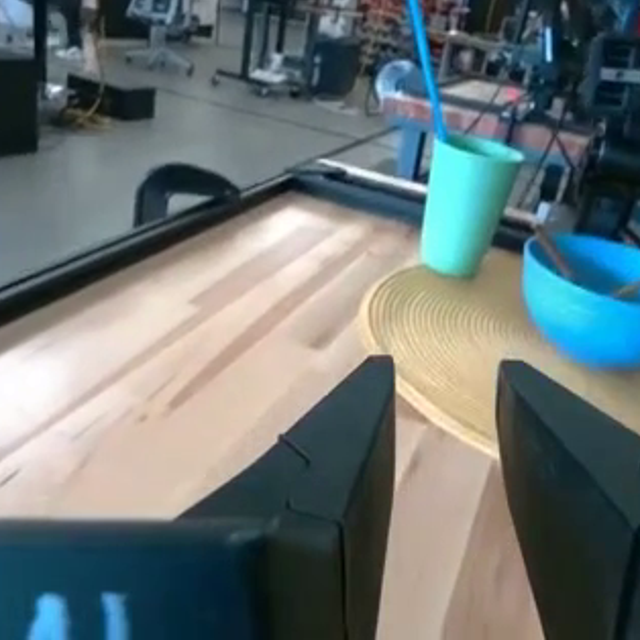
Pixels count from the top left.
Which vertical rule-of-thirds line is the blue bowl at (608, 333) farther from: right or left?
left

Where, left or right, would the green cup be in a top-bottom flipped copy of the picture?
right

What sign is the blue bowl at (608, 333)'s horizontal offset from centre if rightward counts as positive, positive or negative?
positive

